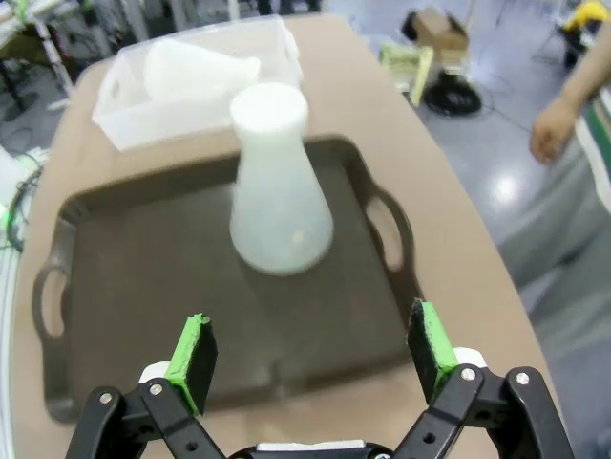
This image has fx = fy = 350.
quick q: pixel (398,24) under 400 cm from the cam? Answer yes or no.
yes

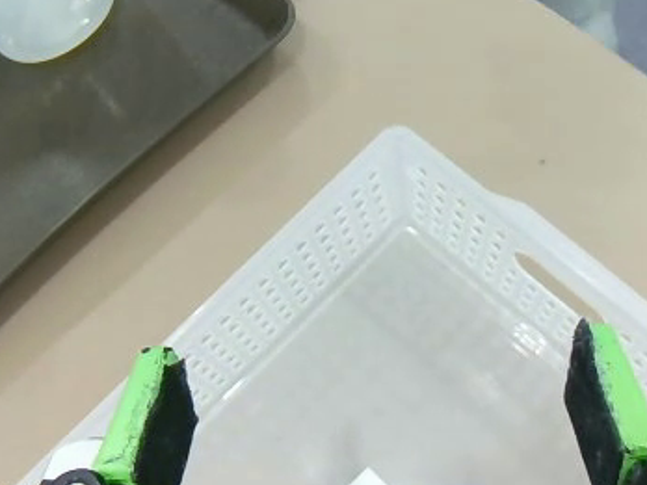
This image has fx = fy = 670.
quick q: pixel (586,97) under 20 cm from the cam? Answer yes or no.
no

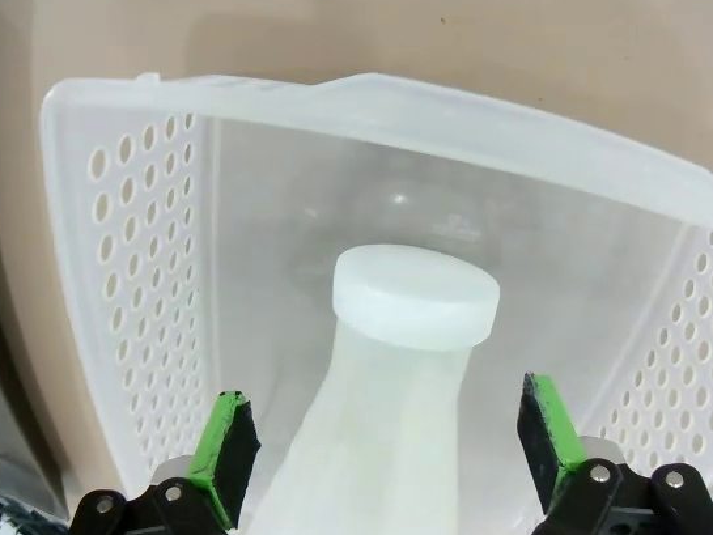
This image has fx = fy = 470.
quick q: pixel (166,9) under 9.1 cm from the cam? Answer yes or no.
no

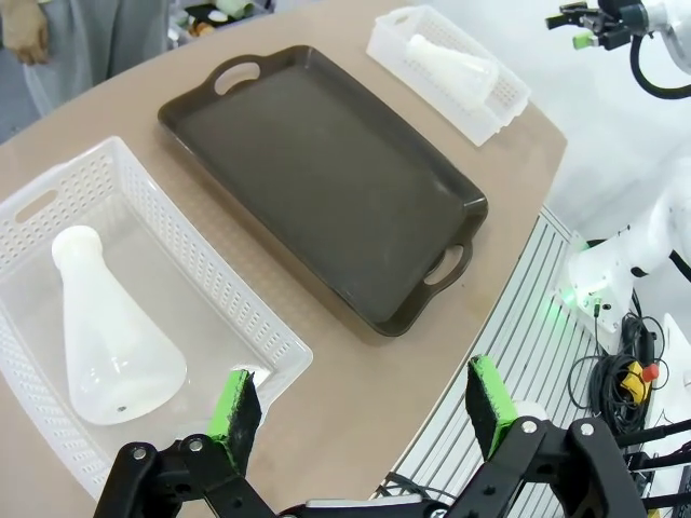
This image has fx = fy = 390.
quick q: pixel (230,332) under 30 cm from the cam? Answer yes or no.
no

